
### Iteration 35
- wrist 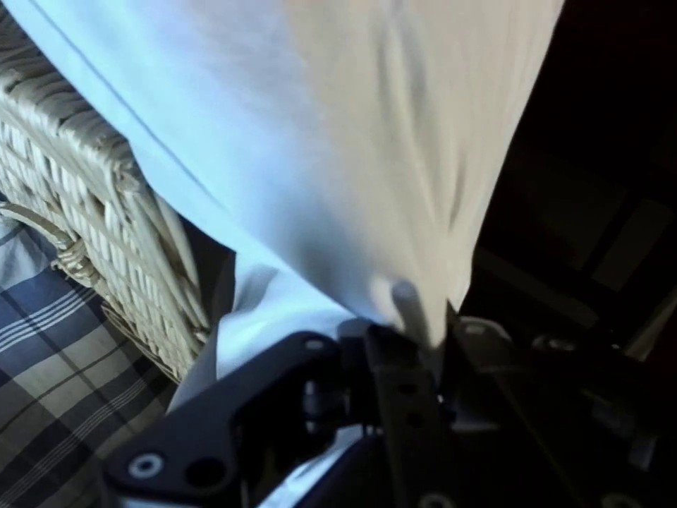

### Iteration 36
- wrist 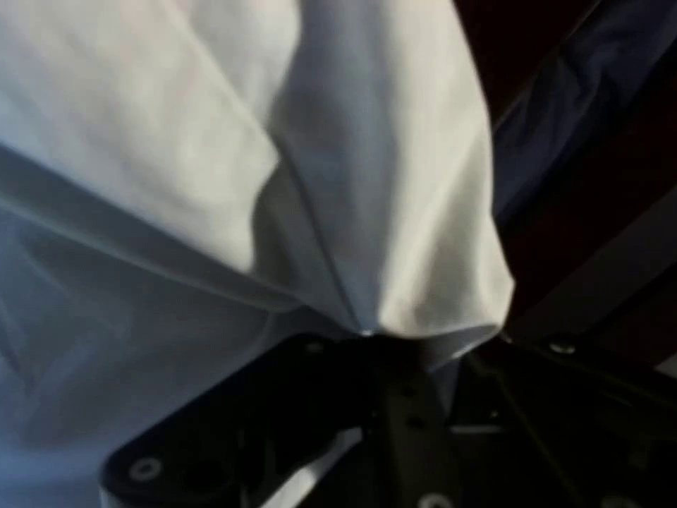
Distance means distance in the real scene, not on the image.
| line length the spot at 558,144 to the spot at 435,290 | 480 mm |
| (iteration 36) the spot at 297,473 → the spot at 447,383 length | 43 mm |
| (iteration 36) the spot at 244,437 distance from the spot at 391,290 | 54 mm |
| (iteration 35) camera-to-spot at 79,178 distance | 336 mm |
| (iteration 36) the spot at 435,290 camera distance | 138 mm |
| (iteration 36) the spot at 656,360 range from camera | 773 mm |
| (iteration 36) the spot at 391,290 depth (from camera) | 131 mm |
